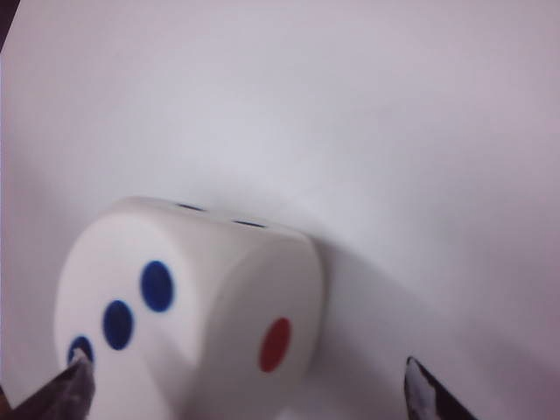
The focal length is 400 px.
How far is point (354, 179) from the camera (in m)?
0.190
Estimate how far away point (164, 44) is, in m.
0.270
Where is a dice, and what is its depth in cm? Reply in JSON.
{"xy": [193, 306], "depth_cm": 11.9}
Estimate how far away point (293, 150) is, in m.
0.209
